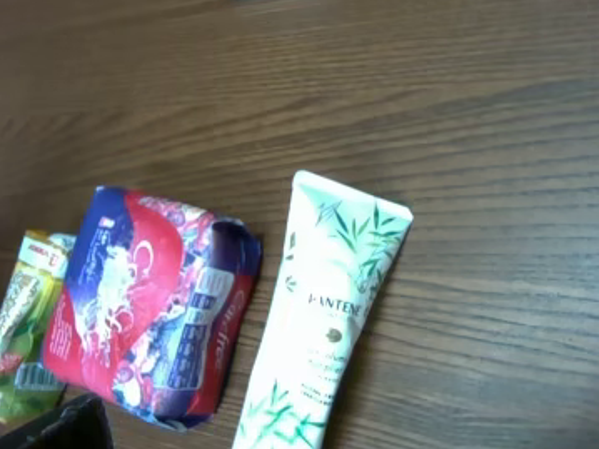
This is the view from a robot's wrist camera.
[INFO] the packet at x=164, y=262 left-right relation to gripper: left
[INFO] the tube at x=346, y=231 left-right relation to gripper: left
[INFO] the packet at x=164, y=262 offset from the gripper tips along pointing direction (cm): 20.3
[INFO] end effector advance needed to reach the tube at x=346, y=231 (cm): 20.3
